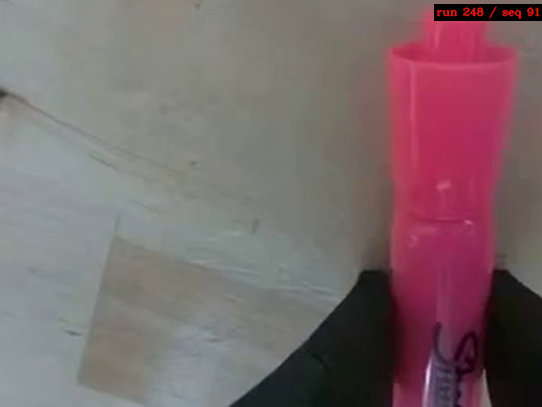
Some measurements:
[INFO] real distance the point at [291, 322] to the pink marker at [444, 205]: 1.7 in
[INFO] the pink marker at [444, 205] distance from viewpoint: 3.2 in
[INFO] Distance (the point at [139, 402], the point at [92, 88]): 2.5 in
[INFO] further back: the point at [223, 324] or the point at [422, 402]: the point at [223, 324]
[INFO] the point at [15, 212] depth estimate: 4.4 in
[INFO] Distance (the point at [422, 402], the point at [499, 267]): 1.1 in
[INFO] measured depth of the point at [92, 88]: 3.9 in
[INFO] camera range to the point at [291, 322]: 4.4 in
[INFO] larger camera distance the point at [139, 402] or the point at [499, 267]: the point at [139, 402]
